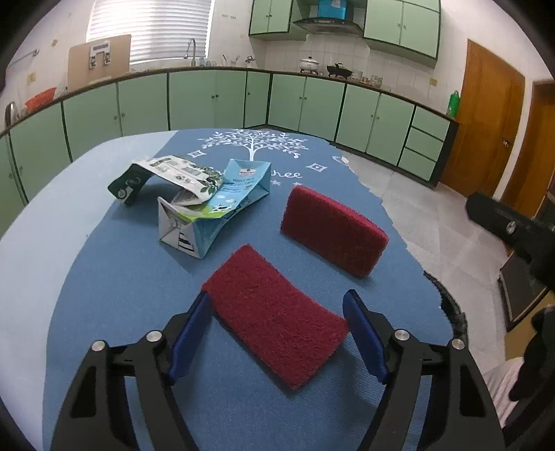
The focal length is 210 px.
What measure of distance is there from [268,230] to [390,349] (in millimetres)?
138

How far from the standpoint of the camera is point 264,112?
2292 mm

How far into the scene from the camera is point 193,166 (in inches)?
7.66

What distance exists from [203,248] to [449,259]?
1.327 metres

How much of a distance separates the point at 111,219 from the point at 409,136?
220.8 centimetres

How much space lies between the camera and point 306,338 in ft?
0.330

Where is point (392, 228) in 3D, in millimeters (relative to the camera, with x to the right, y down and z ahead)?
(129, -8, 214)

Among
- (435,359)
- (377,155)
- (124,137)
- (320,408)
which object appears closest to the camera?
(435,359)

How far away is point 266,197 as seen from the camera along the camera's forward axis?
8.81 inches

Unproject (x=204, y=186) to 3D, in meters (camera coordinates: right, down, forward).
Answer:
(-0.065, -0.044, 0.178)

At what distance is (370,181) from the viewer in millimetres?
1530

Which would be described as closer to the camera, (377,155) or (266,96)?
(377,155)

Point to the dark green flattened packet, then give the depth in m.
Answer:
(173, 175), 0.167 m

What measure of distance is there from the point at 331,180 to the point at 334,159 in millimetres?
81

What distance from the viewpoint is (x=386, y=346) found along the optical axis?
6.6cm

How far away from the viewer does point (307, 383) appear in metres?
0.095

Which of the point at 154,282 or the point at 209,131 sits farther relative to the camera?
the point at 209,131

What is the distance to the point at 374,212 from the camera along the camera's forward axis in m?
0.229
